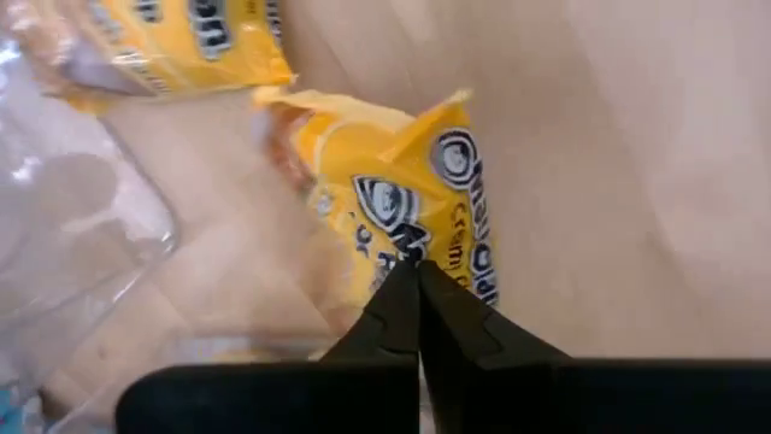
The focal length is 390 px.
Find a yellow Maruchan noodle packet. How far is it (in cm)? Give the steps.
Location: (109, 48)
Edge pixels: (24, 54), (281, 54)
Apparent span = 281 − 24 = 257 px
Physical span ≈ 11.5 cm
Distance = focal length × physical span ÷ apparent span = 390 × 11.5 ÷ 257 = 17.5 cm
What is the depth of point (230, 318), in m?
0.262
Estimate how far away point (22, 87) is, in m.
0.214
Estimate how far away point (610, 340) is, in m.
0.223
